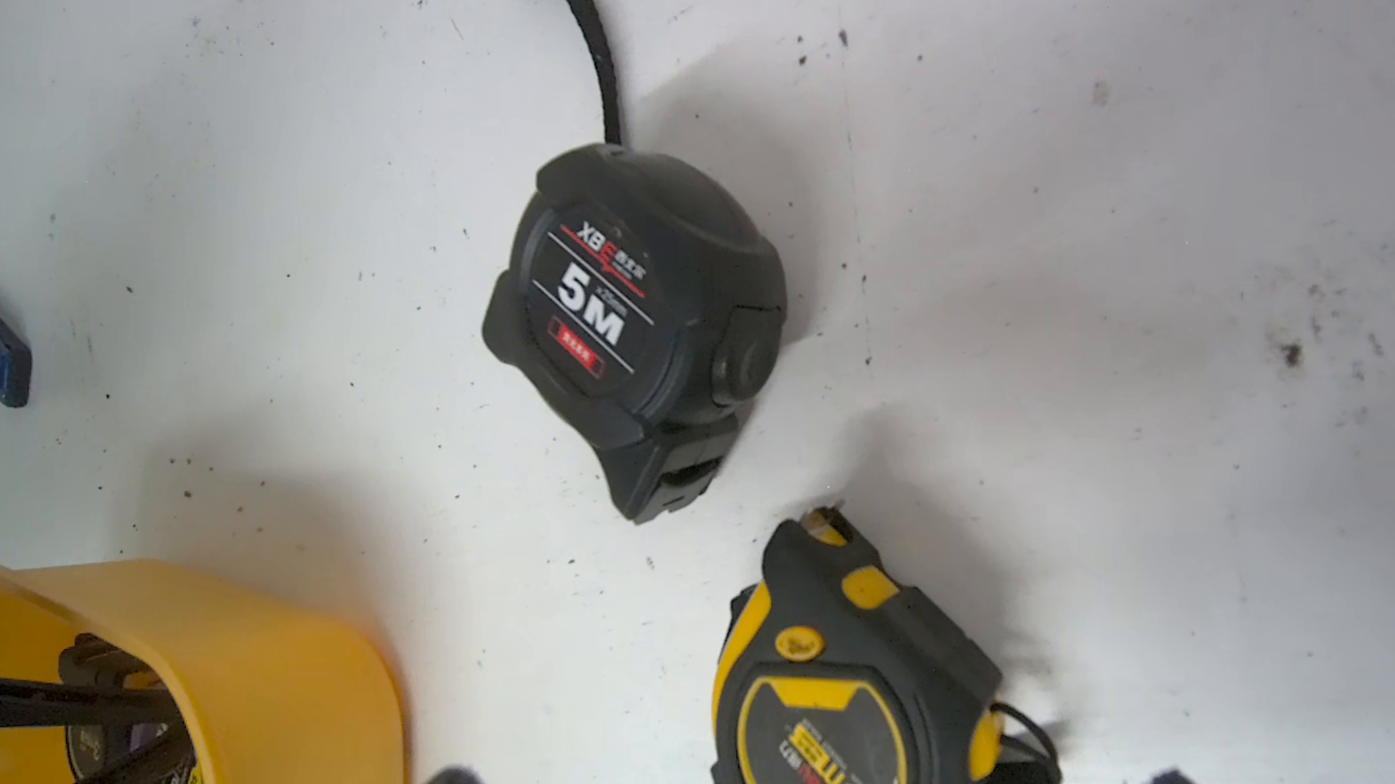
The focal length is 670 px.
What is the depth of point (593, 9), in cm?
19.8
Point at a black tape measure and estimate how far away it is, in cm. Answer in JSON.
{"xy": [640, 298], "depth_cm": 14.8}
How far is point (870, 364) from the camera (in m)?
0.167
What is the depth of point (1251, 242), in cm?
13.2
